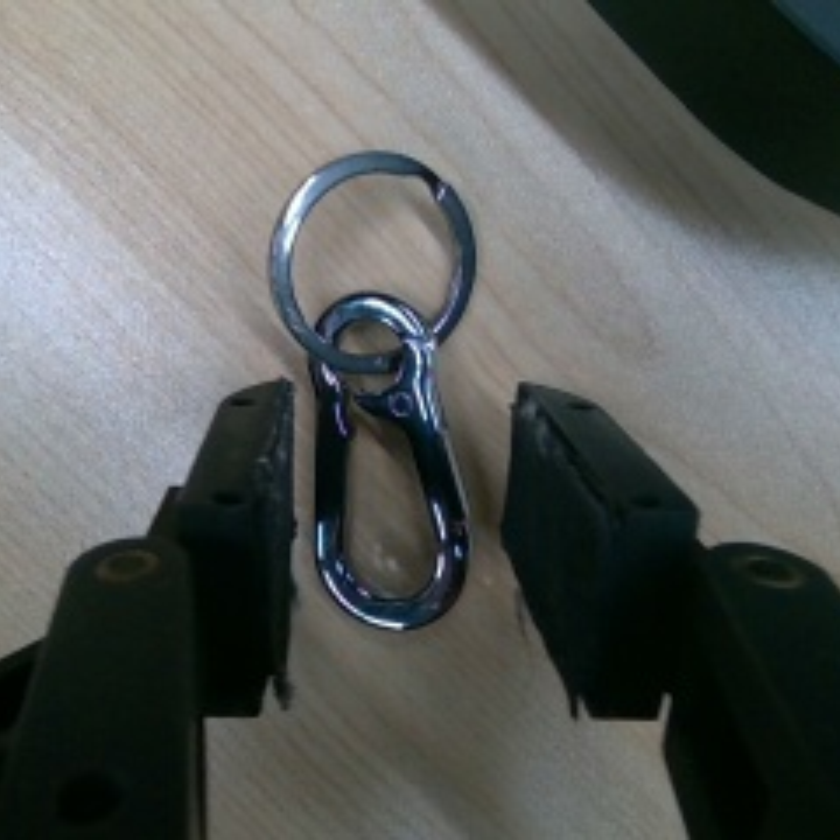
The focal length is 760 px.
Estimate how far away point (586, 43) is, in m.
0.11
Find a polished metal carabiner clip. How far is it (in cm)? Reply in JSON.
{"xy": [407, 404], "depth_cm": 11.0}
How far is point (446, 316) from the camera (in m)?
0.11
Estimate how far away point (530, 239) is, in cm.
11.0
